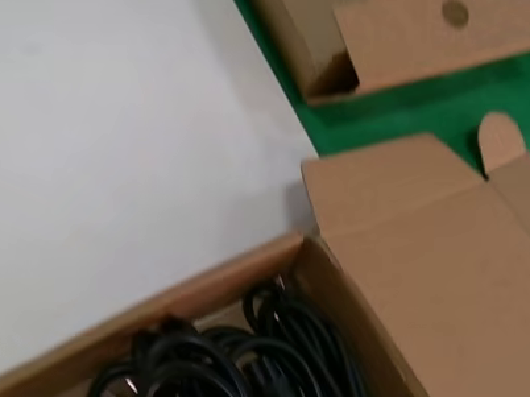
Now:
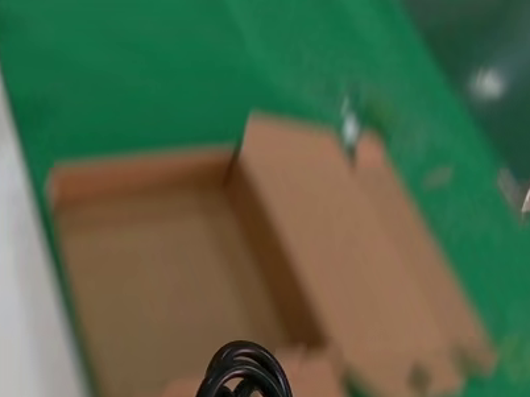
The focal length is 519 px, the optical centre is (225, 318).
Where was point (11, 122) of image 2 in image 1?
out of view
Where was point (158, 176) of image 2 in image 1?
out of view
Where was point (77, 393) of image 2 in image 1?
[248, 49]
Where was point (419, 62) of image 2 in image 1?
out of view
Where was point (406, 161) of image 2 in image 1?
out of view
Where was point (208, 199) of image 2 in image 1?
out of view
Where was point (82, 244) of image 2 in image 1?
out of view
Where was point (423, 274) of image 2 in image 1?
out of view
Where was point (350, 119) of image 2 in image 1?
out of view
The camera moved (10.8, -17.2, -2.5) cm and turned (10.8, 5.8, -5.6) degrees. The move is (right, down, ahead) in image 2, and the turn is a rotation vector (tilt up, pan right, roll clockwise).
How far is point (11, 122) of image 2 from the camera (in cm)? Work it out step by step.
Same point in image 1: out of view, so can't triangulate
Depth by eye ≈ 50.1 cm
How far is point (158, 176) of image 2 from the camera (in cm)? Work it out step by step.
Same point in image 1: out of view, so can't triangulate
Depth by eye ≈ 49.1 cm
